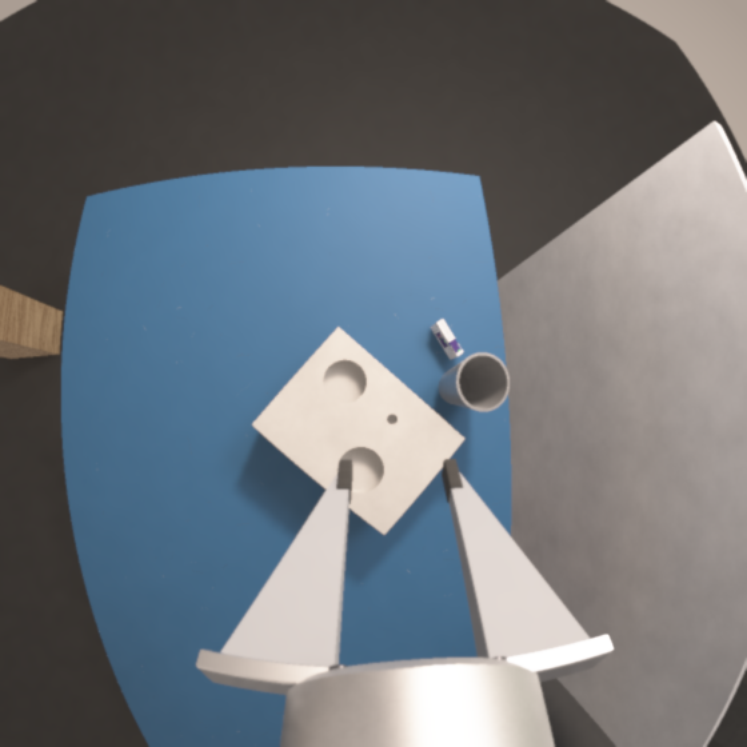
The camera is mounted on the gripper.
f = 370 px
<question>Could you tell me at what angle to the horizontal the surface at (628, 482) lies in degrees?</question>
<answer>90 degrees</answer>
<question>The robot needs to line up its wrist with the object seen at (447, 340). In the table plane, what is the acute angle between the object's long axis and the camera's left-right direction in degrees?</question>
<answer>58 degrees</answer>
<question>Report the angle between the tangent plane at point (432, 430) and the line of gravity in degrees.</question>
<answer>90 degrees</answer>
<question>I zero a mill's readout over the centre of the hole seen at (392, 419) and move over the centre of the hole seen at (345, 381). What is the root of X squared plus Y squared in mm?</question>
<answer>66 millimeters</answer>
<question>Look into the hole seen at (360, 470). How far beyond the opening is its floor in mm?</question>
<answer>16 millimeters</answer>
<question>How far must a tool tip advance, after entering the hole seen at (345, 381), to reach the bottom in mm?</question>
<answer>15 millimeters</answer>
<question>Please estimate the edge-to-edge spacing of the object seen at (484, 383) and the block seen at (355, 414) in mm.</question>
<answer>27 millimeters</answer>
